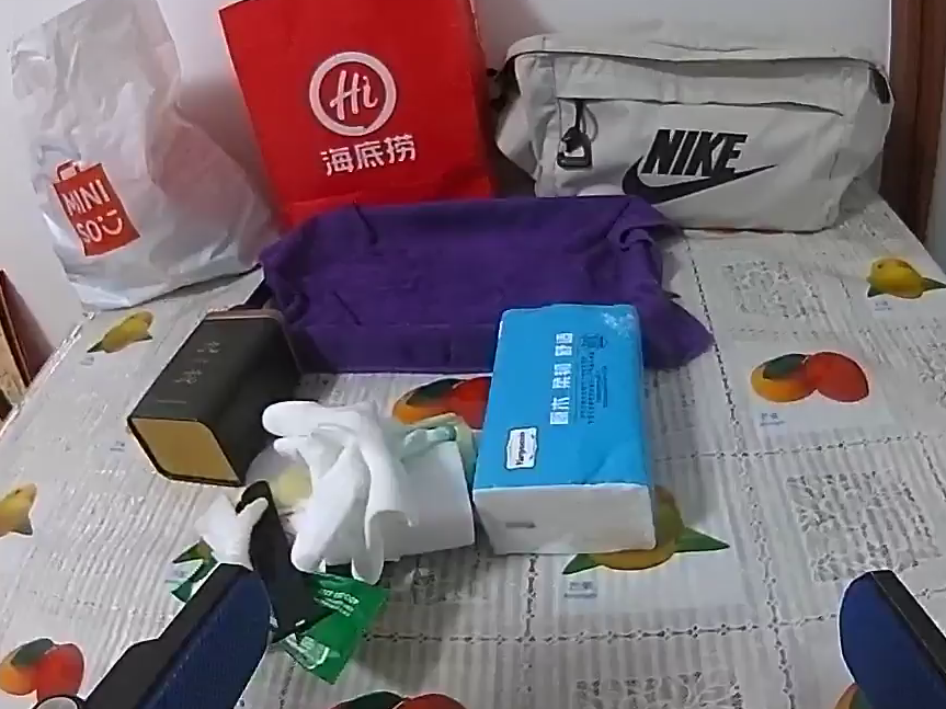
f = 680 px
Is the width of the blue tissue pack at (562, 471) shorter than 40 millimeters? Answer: no
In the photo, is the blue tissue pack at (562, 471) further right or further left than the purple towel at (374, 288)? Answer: right
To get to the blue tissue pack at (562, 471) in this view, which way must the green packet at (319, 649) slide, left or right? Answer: right
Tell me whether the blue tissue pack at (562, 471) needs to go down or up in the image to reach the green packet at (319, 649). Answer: down
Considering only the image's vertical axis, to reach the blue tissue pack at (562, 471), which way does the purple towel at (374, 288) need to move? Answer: down
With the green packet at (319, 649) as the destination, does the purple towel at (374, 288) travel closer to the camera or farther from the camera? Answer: closer
